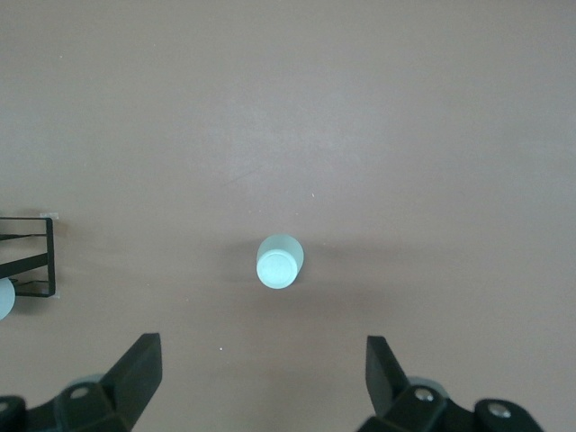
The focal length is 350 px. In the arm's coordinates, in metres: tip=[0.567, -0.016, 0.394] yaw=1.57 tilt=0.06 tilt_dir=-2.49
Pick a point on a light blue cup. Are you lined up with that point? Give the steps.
Light blue cup: at (281, 252)
Going straight down, the gripper lands at: (290, 239)
Error right in the image ≈ -0.010 m
Error up in the image ≈ -0.010 m
Image right, in the arm's axes = (cos(yaw), sin(yaw)) = (cos(1.57), sin(1.57)) = (0.001, 1.000)
Image up, in the arm's axes = (-sin(yaw), cos(yaw)) = (-1.000, 0.001)
Move = error right * image right + error up * image up = -0.010 * (0.001, 1.000) + (-0.010) * (-1.000, 0.001) = (0.010, -0.010) m
New position = tip + move = (0.567, -0.016) + (0.010, -0.010) = (0.577, -0.026) m
Distance to move = sqrt(0.010^2 + (-0.010)^2) = 0.014 m
Lined up (within 0.02 m)? 0.014 < 0.02, so yes
